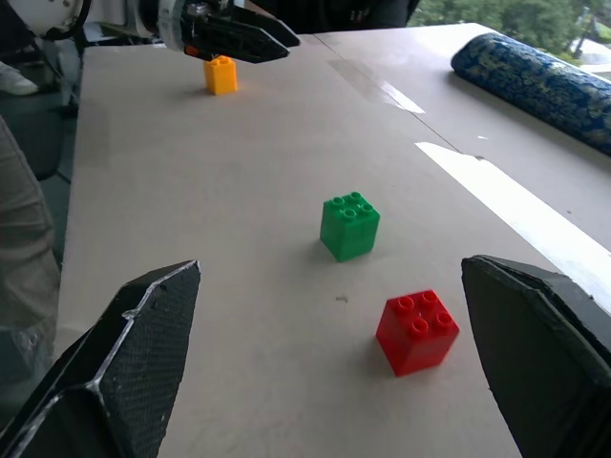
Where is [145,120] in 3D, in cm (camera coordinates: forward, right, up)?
(42.3, -17.7, 12.2)

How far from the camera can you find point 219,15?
1.069 feet

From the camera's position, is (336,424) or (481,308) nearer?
(481,308)

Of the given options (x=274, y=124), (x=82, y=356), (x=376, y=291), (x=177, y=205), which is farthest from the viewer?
(x=274, y=124)

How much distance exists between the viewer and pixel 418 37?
2.208ft

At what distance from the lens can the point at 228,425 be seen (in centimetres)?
19.1

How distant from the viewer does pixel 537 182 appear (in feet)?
1.156

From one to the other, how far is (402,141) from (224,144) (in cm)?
18.8

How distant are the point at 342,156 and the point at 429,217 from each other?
0.364 feet

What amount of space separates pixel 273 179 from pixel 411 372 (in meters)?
0.204

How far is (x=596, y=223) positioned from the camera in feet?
1.021

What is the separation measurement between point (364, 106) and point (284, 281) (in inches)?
11.28

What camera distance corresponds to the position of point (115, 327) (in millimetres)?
65

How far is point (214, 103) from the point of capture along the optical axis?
1.488 feet

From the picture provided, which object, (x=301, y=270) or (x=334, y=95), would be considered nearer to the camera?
(x=301, y=270)

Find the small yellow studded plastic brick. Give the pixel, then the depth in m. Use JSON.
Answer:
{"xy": [221, 74], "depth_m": 0.465}

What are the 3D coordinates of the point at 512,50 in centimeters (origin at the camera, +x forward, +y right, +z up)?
(47.4, 26.8, 22.8)

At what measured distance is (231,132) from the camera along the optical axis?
15.99 inches
